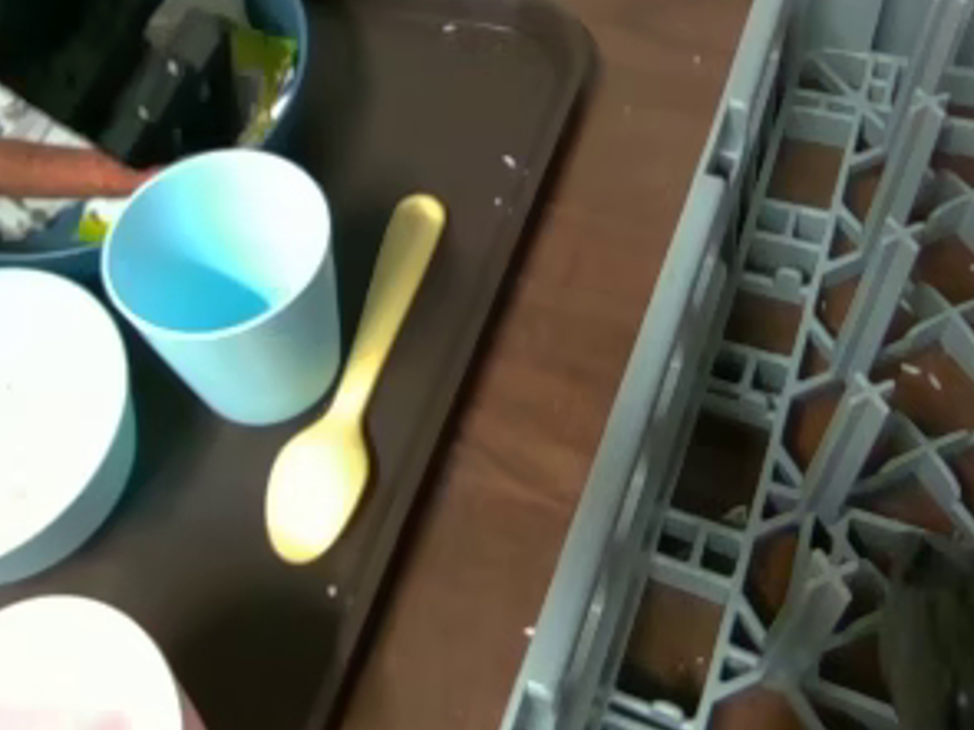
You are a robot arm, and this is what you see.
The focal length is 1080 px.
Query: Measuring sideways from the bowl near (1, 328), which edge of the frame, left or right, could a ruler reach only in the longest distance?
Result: Right
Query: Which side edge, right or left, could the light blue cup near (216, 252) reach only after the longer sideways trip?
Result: Right
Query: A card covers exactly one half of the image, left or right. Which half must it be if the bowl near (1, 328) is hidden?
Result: Left
